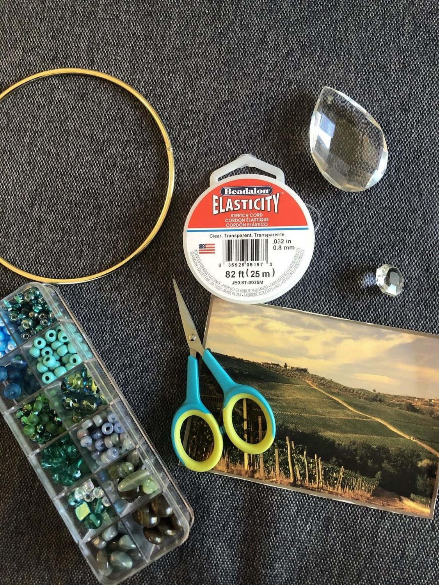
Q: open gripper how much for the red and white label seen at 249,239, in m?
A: 0.075 metres
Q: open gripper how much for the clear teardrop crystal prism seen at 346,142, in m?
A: 0.043 metres
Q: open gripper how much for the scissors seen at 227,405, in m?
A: 0.049 metres
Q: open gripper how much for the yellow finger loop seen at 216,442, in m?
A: 0.027 metres
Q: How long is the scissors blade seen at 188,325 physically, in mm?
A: 48 millimetres
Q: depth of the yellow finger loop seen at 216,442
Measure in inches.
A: 15.1 inches
